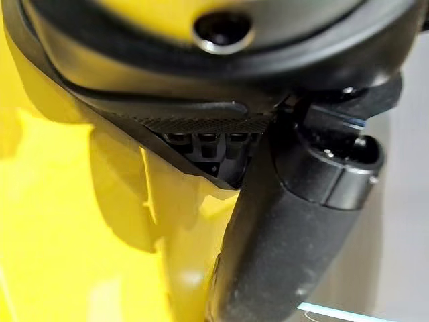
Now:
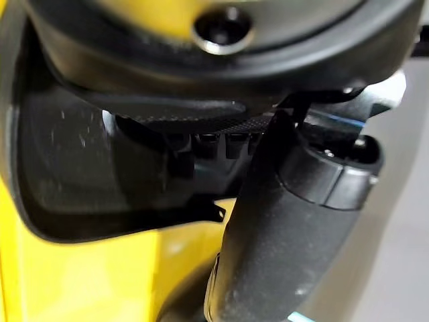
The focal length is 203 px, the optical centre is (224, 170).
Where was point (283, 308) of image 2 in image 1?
on the gripper
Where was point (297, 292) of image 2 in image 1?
on the gripper
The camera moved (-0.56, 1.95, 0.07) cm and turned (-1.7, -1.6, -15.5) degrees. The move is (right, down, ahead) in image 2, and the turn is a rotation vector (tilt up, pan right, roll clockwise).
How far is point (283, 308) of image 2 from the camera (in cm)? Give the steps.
Same point in image 1: it moves with the camera, so can't triangulate
Depth ≈ 7.4 cm
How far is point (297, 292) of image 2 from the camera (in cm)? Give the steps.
Same point in image 1: it moves with the camera, so can't triangulate
Depth ≈ 6.9 cm
